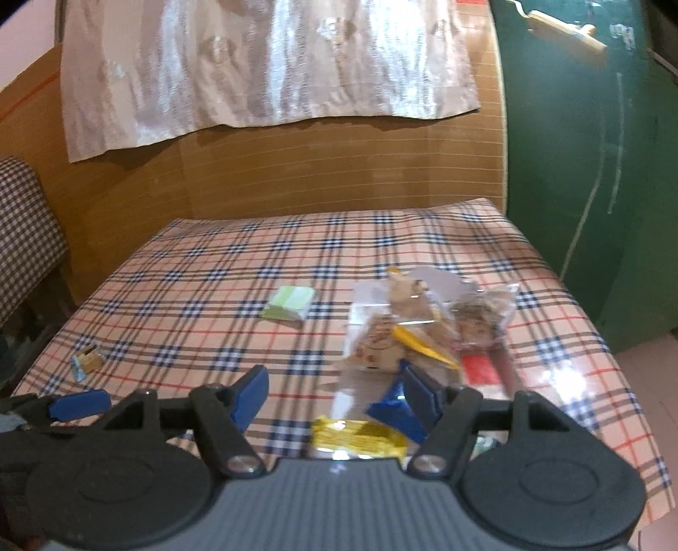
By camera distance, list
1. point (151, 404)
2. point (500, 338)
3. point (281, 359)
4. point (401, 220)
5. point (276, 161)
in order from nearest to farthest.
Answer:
point (151, 404) < point (500, 338) < point (281, 359) < point (401, 220) < point (276, 161)

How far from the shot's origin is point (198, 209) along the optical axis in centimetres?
90.5

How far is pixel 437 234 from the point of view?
59.0 cm

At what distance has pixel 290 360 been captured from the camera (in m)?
0.36

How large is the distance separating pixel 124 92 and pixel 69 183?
17.22 inches

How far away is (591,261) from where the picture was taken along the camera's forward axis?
1.825ft

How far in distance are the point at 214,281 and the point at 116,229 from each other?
2.286 feet

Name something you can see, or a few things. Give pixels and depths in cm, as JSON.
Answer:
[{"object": "yellow packet", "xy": [356, 437], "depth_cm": 24.4}, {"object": "pale green packet", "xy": [290, 301], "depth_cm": 42.1}, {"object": "green door", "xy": [593, 170], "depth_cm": 48.6}, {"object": "blue packet", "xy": [394, 409], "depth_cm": 23.8}, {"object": "plaid table", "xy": [212, 339], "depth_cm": 40.0}]

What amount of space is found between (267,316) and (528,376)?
12.99 inches

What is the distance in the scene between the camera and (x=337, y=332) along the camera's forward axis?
39.3 cm

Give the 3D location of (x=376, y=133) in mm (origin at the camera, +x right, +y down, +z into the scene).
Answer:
(118, -459, 821)

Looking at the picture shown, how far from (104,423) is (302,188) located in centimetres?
90.3

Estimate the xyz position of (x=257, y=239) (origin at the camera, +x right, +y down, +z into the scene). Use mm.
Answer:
(-159, -120, 655)

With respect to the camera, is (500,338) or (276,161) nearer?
(500,338)

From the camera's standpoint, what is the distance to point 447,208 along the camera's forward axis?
69.7cm

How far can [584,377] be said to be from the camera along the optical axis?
273 mm

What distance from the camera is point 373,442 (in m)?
0.24

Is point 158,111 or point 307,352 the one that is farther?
point 158,111
